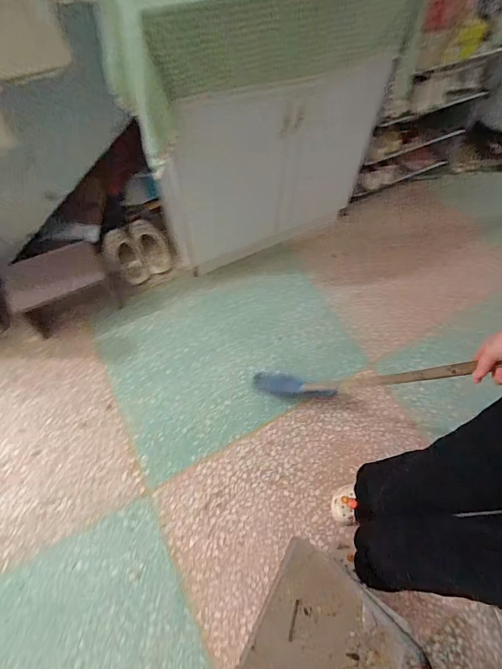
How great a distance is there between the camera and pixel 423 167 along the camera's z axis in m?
1.792

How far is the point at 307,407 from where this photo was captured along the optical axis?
4.115 ft

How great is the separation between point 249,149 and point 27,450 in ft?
4.253

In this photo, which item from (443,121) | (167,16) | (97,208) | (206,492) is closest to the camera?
(167,16)

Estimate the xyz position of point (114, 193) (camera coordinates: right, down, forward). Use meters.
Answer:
(-0.562, -0.585, 1.454)

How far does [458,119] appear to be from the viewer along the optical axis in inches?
64.27

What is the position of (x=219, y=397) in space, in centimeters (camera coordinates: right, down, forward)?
(-11.1, 23.9, 126.7)

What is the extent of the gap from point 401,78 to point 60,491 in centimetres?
186.4

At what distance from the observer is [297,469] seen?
114.3cm

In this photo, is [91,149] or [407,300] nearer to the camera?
[91,149]

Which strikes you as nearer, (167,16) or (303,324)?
(167,16)

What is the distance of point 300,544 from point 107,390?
0.837 meters

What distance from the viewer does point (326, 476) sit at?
3.724 ft

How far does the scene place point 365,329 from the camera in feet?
4.663

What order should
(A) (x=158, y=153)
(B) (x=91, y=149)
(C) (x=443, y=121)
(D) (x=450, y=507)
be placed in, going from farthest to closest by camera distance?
(C) (x=443, y=121)
(B) (x=91, y=149)
(A) (x=158, y=153)
(D) (x=450, y=507)

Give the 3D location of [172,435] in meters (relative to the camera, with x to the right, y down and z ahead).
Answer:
(-0.268, 0.358, 1.196)

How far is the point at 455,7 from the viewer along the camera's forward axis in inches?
46.27

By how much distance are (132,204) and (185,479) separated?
3.792ft

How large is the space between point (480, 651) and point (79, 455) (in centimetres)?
134.4

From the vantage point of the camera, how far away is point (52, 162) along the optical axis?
123.9 centimetres

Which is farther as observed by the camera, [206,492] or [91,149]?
[91,149]

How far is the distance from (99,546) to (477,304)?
172.2 cm

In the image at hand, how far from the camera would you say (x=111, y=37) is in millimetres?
963
